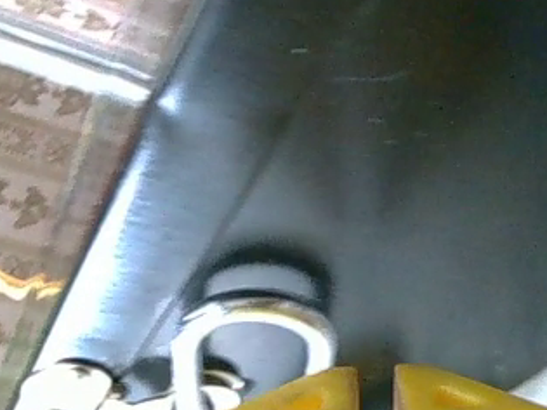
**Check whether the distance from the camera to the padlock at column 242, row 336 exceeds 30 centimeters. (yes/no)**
no

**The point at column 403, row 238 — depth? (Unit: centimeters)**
10.3

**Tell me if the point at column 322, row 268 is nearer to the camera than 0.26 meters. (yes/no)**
yes

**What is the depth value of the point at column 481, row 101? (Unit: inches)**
3.3

